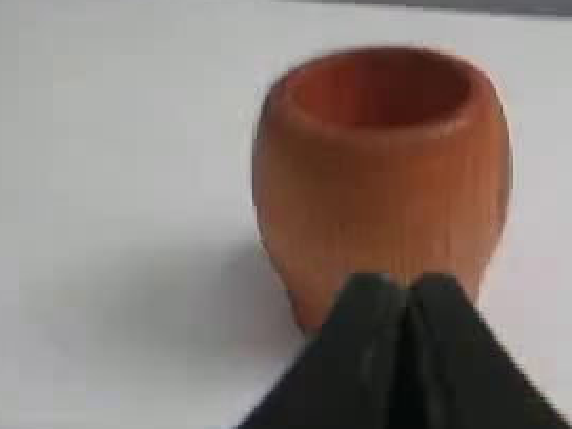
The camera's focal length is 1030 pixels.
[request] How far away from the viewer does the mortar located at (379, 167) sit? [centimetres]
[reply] 36.3cm or so.
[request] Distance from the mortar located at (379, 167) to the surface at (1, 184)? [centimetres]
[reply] It's about 27.0cm.
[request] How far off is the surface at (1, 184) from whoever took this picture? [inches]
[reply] Maybe 22.2in.
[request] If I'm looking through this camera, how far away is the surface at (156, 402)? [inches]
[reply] Looks like 16.5in.
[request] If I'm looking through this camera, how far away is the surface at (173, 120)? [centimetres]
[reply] Depth: 61.1cm.
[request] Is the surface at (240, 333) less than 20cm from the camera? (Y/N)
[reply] N.
